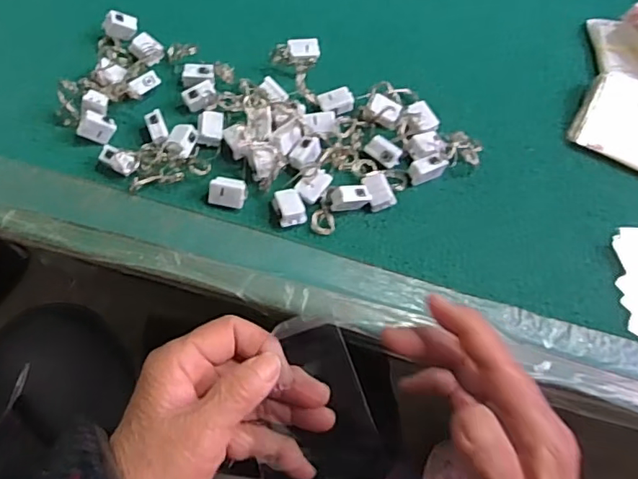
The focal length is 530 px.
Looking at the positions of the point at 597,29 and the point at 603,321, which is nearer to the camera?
the point at 603,321

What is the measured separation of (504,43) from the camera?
1.744 feet

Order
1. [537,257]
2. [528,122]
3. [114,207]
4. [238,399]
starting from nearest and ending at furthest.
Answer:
[238,399] < [114,207] < [537,257] < [528,122]

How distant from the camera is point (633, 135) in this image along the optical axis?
1.597 feet

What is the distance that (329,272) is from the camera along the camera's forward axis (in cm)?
40.9

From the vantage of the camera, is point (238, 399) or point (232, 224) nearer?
point (238, 399)

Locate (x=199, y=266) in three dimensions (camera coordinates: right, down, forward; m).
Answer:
(-0.092, 0.019, 0.391)

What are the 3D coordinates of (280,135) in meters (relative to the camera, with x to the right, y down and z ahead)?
(-0.034, -0.085, 0.422)

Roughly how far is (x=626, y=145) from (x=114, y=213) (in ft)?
1.39

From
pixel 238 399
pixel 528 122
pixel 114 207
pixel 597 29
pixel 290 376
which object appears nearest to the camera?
pixel 238 399

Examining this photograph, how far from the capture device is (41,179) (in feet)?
1.29

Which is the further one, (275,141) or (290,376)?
(275,141)

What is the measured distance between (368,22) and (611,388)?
354 millimetres

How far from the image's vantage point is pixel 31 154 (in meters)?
0.40

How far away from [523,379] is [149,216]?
27.0cm

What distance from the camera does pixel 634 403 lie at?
0.42 meters

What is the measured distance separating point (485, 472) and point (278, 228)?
0.22 m

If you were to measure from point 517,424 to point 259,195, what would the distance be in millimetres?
232

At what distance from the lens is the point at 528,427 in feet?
0.91

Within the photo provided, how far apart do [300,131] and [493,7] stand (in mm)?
263

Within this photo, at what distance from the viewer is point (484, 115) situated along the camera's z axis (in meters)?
0.49

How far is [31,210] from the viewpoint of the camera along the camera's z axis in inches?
15.08

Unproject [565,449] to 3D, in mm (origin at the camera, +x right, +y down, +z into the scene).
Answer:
(110, 95, 281)
